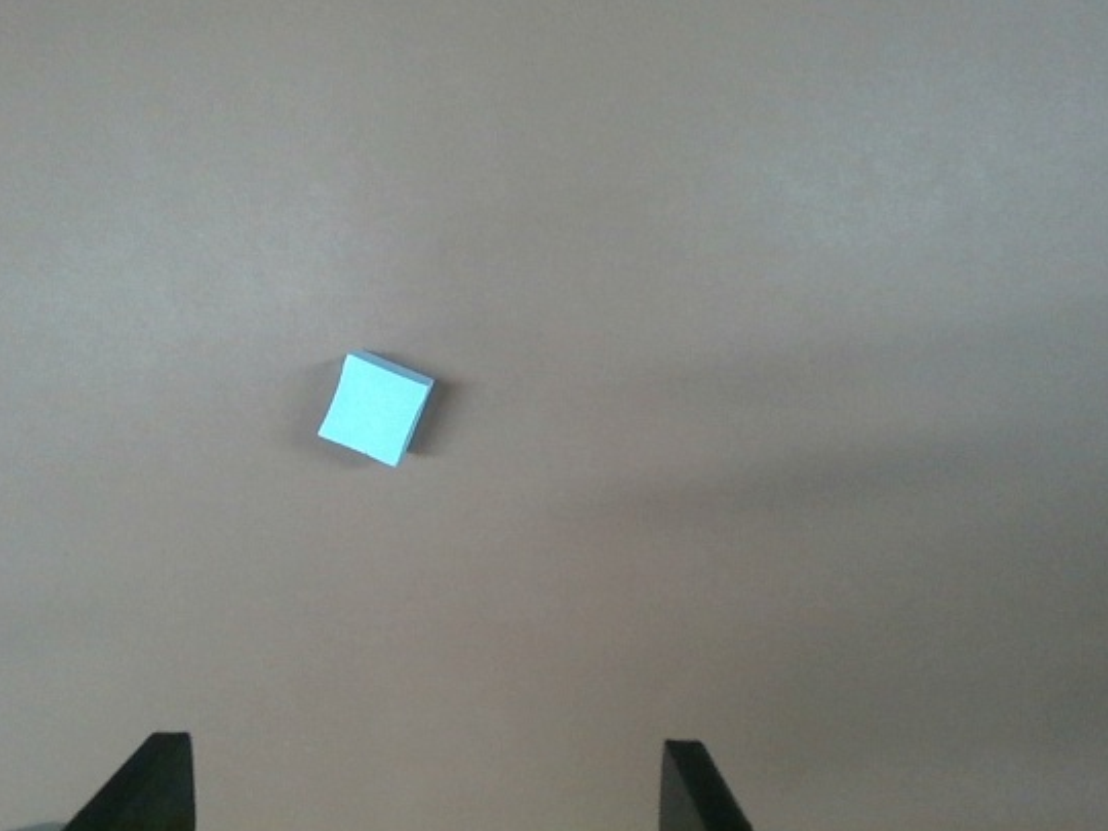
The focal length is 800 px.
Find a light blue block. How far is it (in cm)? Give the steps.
Position in the image: (382, 394)
Opposite edges: (357, 450), (392, 364)
Apparent size = √((392 - 357)² + (450 - 364)²) = 93 px
True size ≈ 6.3 cm
Distance = focal length × true size / apparent size = 800 × 6.3 / 93 = 54.2 cm
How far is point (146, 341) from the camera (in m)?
0.591
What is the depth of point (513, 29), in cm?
54.9
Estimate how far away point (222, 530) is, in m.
0.618
